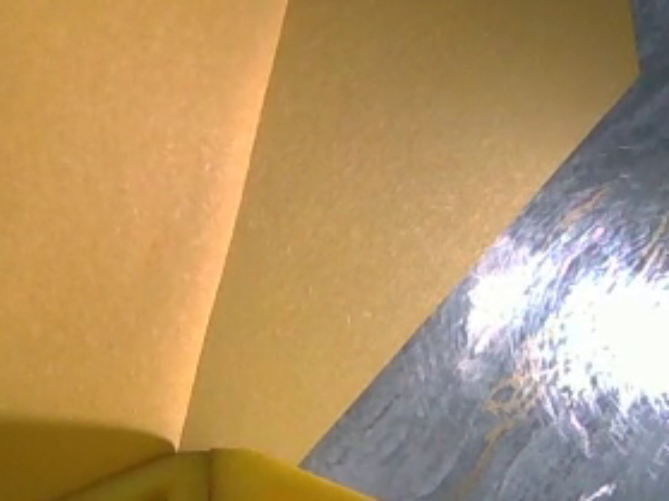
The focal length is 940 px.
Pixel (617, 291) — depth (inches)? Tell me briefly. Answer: Pixel (617, 291) sits 6.0 in from the camera.
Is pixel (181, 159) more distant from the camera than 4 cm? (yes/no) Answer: Yes
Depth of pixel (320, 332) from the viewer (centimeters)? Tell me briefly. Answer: From the viewpoint of this photo, pixel (320, 332) is 10.3 cm away.
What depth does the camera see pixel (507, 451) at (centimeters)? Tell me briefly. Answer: The range from the camera to pixel (507, 451) is 14.2 cm.
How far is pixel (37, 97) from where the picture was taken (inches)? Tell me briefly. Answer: From the viewpoint of this photo, pixel (37, 97) is 2.7 in away.
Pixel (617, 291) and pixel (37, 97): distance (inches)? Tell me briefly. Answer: The segment joining pixel (617, 291) and pixel (37, 97) has a length of 4.2 in.
